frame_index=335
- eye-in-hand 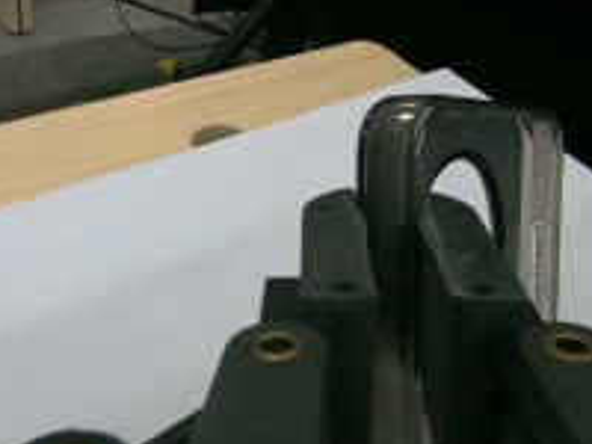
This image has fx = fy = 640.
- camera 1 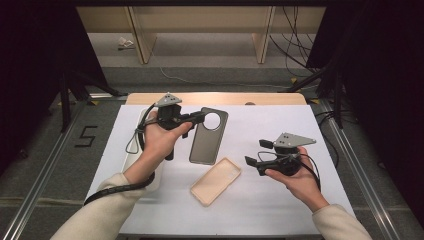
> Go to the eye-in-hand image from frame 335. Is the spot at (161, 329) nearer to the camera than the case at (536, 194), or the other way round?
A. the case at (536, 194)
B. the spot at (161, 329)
A
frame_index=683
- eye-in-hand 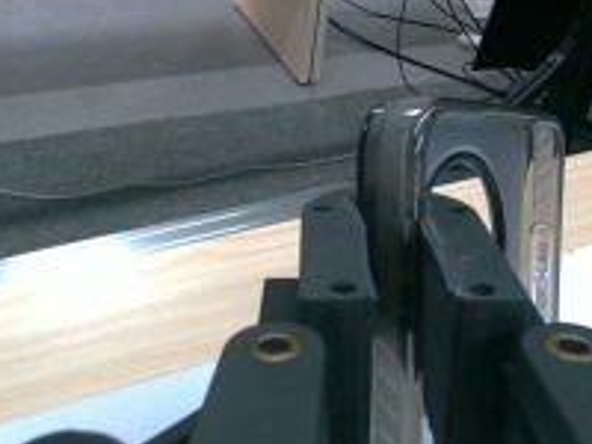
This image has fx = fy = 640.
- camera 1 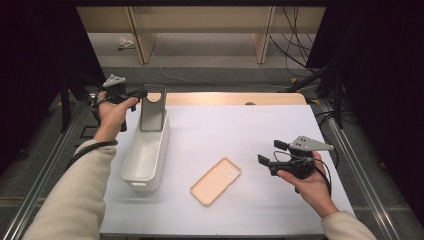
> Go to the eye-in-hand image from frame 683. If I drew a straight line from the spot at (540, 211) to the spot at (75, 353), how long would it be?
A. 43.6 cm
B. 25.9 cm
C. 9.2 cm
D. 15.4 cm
B
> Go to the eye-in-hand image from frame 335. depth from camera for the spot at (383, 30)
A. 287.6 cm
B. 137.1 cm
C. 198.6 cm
B
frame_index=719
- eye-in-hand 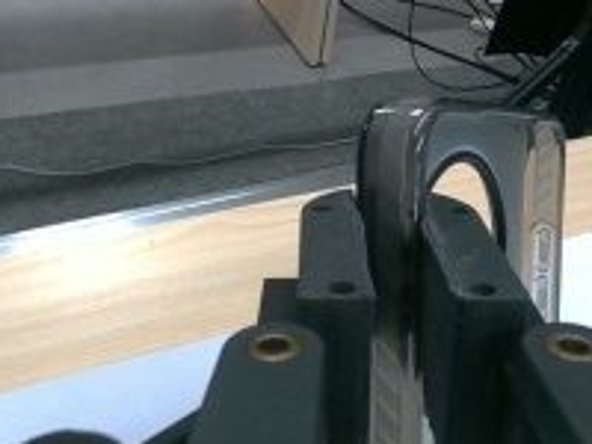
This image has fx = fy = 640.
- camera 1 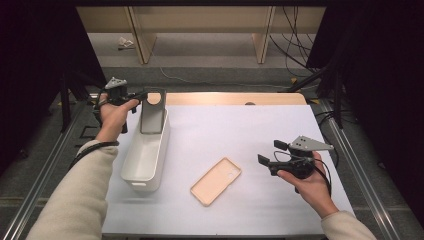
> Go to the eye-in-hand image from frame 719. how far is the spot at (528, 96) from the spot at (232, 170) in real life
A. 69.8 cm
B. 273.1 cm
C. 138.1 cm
A
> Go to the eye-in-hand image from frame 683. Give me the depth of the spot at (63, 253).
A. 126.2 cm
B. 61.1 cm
A
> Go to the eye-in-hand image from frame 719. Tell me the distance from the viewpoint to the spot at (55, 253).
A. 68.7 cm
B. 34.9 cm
B
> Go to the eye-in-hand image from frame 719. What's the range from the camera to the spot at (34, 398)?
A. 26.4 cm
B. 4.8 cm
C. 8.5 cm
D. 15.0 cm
A
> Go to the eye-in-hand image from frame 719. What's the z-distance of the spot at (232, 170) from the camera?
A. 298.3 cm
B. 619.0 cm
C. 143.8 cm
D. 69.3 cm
C
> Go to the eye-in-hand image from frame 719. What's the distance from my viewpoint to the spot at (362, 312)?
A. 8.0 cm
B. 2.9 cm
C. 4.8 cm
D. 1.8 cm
A
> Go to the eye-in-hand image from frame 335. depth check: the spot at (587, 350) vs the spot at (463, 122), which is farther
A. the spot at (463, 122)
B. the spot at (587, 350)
A
